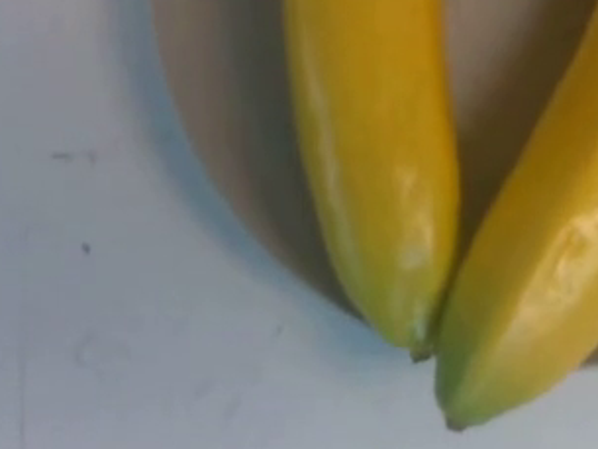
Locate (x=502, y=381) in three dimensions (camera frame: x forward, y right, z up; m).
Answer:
(0.225, 0.039, -0.030)

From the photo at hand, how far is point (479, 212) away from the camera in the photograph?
0.27 m

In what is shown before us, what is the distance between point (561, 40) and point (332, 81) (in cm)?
6.0

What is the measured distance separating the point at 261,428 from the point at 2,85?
0.10 meters

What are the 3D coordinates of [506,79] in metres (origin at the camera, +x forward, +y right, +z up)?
(0.273, 0.047, 0.033)

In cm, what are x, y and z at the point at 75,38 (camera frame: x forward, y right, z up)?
(29.8, -5.3, 4.4)

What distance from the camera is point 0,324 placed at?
303 millimetres

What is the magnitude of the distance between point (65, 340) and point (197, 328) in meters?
0.03

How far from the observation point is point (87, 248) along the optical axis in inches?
11.73

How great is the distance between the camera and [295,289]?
11.26 inches

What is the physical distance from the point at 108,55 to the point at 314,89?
0.07 m

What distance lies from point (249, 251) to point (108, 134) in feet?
0.15

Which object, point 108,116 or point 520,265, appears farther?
point 108,116

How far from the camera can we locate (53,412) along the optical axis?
0.30 metres

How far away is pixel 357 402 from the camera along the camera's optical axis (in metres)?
0.28

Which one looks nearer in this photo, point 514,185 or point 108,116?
point 514,185

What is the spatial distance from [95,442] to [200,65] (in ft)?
0.32

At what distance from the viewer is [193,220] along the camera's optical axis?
29.1 cm

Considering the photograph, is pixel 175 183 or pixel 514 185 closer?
pixel 514 185

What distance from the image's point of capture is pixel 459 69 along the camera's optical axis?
0.28m

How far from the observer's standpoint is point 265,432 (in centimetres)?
28.7
